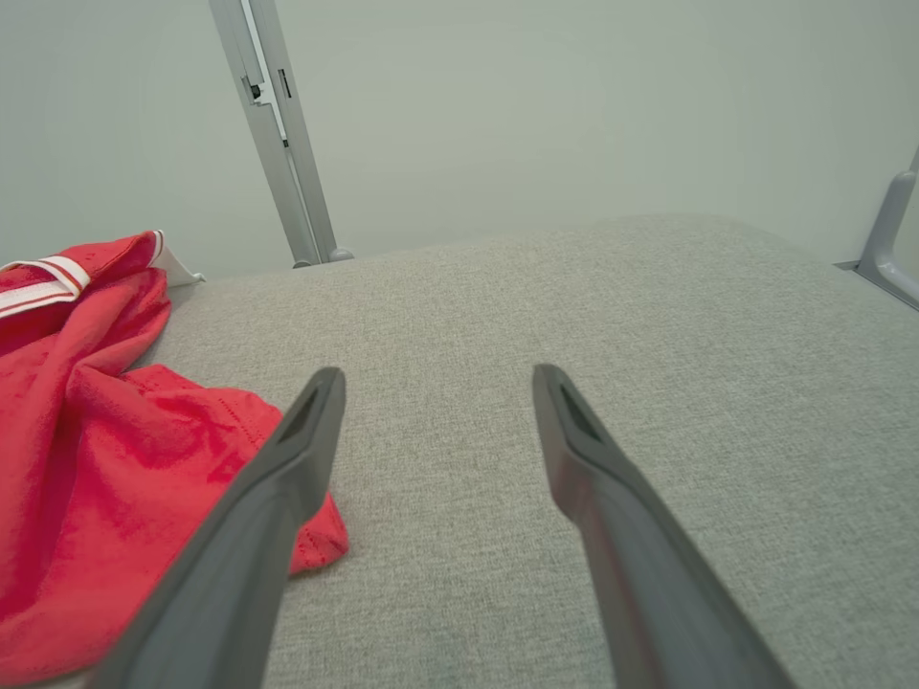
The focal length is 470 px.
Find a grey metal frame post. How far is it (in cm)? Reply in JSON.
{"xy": [287, 156], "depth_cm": 67.5}
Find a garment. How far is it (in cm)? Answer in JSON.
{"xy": [23, 470], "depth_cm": 19.7}
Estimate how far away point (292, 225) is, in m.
0.727
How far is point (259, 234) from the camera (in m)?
0.727
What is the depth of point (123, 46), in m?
0.575
